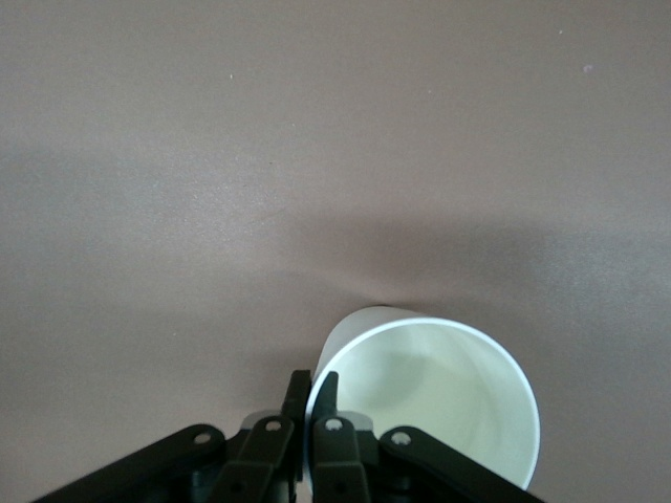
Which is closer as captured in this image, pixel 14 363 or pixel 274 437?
pixel 274 437

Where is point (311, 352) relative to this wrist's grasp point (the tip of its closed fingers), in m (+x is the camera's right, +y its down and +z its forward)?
(-0.004, -0.012, 0.047)

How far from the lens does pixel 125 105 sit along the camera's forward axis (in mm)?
205

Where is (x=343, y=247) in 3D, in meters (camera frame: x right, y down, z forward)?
(0.002, -0.004, 0.207)

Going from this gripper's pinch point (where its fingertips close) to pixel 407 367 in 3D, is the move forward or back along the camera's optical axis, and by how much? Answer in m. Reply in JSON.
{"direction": "forward", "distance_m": 0.044}

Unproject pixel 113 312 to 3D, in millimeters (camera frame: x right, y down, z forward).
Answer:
(-118, 30, 212)

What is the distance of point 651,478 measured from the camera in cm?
21.3

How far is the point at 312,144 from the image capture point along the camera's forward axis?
0.204 metres

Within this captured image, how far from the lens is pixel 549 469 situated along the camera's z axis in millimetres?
213

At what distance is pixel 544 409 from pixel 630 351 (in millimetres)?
53

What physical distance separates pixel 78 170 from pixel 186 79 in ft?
0.239

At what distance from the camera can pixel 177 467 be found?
0.331ft

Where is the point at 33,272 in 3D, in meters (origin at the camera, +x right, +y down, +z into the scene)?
(-0.160, 0.009, 0.211)

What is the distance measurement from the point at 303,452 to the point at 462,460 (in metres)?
0.053

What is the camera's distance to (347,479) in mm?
91

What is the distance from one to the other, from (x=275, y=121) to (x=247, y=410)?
0.151 metres

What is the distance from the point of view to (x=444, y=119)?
20.3cm

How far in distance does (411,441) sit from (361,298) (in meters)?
0.104

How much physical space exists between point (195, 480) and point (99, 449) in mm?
151

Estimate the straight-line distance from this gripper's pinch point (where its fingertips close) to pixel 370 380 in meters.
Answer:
0.053

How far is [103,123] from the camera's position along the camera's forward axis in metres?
0.205

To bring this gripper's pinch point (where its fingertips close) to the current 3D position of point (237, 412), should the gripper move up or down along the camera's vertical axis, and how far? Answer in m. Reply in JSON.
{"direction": "down", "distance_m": 0.020}

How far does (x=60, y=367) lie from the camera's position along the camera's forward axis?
21.4 cm

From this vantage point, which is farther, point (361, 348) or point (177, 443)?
point (361, 348)
